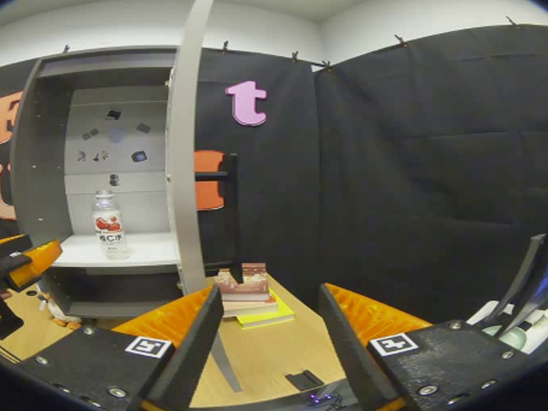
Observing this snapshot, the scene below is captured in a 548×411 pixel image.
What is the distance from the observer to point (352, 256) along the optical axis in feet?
3.524

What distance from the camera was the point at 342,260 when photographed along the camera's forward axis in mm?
1121

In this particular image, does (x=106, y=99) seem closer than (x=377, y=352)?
No

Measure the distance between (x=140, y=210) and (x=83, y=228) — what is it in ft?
0.744

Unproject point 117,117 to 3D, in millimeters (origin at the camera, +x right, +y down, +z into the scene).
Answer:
(-517, -323, 683)

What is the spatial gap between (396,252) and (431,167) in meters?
0.382

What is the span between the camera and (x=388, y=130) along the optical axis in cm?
87.8

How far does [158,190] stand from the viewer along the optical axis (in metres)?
0.783

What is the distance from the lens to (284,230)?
117.5 cm

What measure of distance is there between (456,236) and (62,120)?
52.30 inches

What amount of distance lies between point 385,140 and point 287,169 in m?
0.463

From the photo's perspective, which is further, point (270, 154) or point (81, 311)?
point (270, 154)

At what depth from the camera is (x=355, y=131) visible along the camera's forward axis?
1017mm

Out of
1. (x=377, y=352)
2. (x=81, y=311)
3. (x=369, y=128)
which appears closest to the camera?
(x=377, y=352)

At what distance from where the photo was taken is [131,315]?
1.997ft

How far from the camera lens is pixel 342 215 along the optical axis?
1110 millimetres

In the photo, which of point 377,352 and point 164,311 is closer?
point 377,352

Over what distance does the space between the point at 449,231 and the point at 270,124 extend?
878 millimetres

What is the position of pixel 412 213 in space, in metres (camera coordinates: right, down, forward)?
(0.497, 0.037, 0.827)

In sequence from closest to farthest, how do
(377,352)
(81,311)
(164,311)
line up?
1. (377,352)
2. (164,311)
3. (81,311)

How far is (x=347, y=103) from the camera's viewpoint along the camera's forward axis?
102.8cm

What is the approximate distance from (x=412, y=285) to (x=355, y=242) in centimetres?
32.7

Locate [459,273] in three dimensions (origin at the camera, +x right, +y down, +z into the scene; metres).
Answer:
(0.624, 0.269, 0.670)
